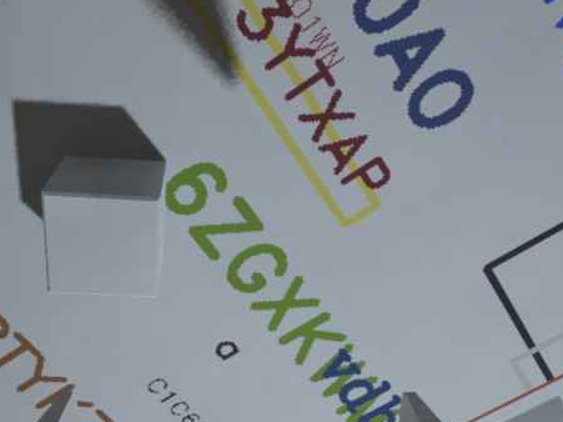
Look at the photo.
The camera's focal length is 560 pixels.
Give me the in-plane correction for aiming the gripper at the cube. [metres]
0.043 m to the left, then 0.019 m up

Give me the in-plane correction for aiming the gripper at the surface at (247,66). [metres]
0.003 m to the right, then 0.064 m up

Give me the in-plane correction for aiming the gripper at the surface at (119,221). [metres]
0.039 m to the left, then 0.021 m up

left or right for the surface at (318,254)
Right

